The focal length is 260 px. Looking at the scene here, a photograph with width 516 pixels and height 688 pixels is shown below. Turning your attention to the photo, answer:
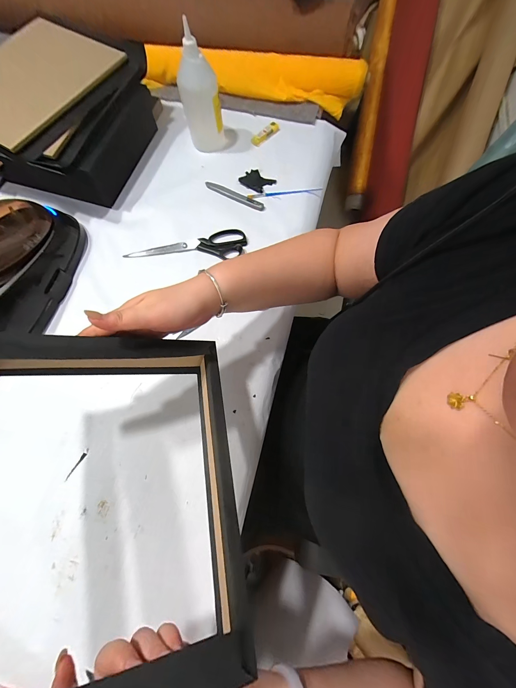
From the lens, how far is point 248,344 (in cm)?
47.9

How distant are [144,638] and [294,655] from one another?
0.571m

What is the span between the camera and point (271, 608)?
697 millimetres

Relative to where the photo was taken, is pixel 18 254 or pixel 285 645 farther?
pixel 285 645

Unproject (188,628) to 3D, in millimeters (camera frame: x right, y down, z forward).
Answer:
(-93, 382, 353)

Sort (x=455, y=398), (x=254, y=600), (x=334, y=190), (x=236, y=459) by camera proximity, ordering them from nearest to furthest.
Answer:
(x=455, y=398), (x=236, y=459), (x=254, y=600), (x=334, y=190)

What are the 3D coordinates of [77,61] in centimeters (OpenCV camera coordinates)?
(-40.4, -63.3, 58.9)

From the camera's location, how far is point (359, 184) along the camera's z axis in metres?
1.382

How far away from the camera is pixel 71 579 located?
1.195 feet

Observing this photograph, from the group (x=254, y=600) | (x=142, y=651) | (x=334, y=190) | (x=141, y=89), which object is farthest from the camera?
(x=334, y=190)

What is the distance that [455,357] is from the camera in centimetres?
18.6

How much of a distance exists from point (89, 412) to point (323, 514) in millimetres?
388

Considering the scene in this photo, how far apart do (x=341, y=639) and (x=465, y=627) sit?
61.5cm

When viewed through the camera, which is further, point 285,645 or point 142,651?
point 285,645

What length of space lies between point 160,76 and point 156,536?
101.1 centimetres

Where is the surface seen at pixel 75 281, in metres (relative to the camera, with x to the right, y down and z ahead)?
(-0.361, -0.123, 0.520)

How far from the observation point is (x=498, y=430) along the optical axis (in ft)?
0.520

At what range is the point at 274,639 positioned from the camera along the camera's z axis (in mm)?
636

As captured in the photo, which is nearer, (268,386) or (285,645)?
(268,386)

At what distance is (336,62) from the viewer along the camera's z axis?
2.003 ft

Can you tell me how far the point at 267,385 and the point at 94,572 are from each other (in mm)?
360

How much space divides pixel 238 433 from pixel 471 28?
174.9 centimetres

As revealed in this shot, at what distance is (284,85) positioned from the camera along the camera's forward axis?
0.620 metres
